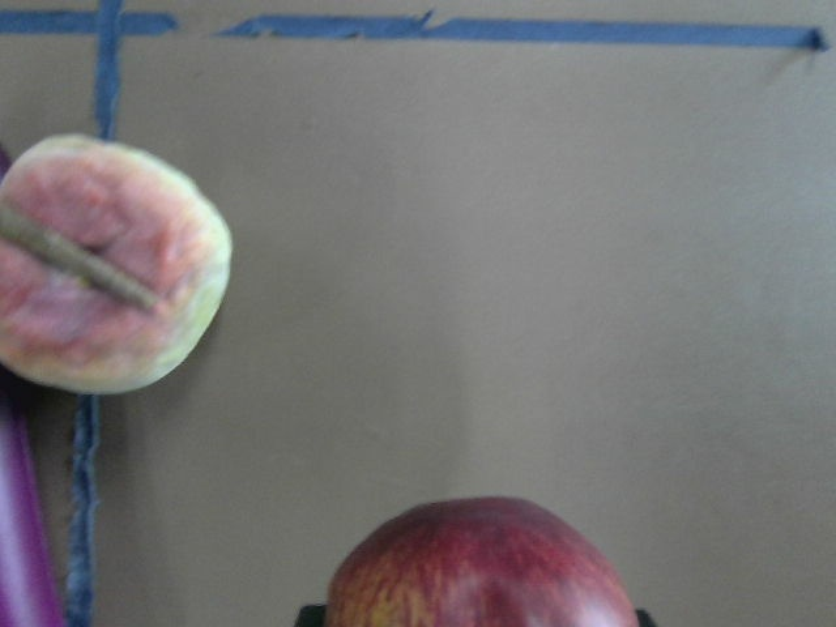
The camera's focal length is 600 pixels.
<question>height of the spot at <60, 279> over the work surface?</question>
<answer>63mm</answer>
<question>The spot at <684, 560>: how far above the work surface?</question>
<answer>0mm</answer>
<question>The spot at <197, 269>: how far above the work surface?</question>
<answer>53mm</answer>
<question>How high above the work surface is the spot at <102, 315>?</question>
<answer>61mm</answer>
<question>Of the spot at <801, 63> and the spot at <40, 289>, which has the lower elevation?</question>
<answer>the spot at <801, 63></answer>
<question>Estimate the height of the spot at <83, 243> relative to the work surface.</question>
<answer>65mm</answer>
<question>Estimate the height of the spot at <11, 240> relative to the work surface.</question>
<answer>66mm</answer>
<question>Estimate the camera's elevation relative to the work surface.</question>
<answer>242mm</answer>
